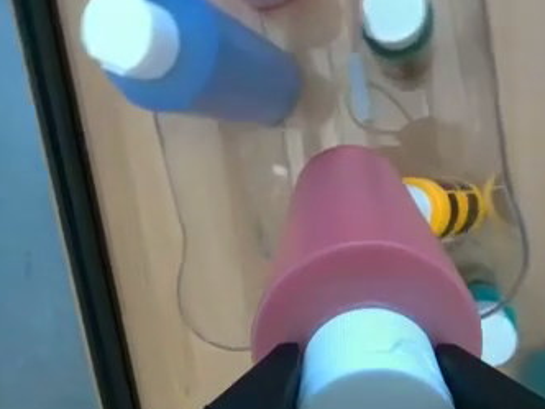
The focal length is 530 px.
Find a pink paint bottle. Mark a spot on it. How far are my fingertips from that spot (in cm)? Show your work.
Where the fingertips would meet: at (364, 367), depth ~ 11.0 cm
Pink paint bottle: at (366, 299), depth ~ 10.6 cm
Ahead = object depth - fingertip depth = 10.6 - 11.0 = -0.4 cm
Right of the fingertips ~ 0.0 cm
Down from the fingertips ~ -1.4 cm
Distance = sqrt(ahead**2 + right**2 + down**2) = sqrt((-0.4)**2 + 0.0**2 + (-1.4)**2) = 1.5 cm
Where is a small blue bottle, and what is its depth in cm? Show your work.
Position in the image: (187, 63)
Edges: (154, 111), (220, 11)
Apparent size = sqrt((220 - 154)**2 + (111 - 11)**2) = 120 px
True size ~ 4.7 cm
Depth = focal length * true size / apparent size = 530 * 4.7 / 120 = 20.8 cm
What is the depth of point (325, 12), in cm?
32.0
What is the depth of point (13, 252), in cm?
137.1
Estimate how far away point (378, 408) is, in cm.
8.5
